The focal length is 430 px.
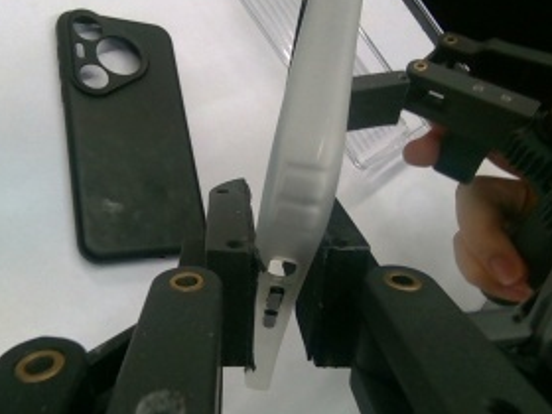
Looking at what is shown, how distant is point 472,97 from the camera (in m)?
0.18

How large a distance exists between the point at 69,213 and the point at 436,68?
195mm

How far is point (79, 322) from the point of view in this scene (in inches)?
8.28

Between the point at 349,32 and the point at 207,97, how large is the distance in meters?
0.24

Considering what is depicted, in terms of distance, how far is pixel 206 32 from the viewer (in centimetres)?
32.9

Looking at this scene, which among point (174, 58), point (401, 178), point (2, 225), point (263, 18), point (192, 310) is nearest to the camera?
point (192, 310)

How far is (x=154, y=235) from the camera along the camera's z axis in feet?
0.79

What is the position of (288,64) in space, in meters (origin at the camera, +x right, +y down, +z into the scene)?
(0.010, -0.120, 0.365)

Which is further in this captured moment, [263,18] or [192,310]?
[263,18]

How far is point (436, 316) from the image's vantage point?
6.7 centimetres

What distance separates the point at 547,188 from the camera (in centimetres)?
17.1

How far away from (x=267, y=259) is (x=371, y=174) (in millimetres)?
310

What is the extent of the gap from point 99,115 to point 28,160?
0.05 m

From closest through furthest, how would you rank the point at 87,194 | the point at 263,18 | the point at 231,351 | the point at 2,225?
the point at 231,351
the point at 2,225
the point at 87,194
the point at 263,18

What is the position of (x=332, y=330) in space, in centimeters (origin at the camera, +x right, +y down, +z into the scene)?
(1.1, 2.4, 8.5)

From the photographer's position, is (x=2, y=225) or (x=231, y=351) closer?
(x=231, y=351)

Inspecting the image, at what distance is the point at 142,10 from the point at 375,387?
0.31m

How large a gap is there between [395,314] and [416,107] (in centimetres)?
14.3

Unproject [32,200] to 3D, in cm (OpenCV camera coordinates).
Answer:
(-13.1, -0.4, 21.7)

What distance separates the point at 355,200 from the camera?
35.5cm

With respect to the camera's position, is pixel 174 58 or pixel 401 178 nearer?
pixel 174 58

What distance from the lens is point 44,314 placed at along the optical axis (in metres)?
0.20

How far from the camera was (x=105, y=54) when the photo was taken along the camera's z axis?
0.27 meters
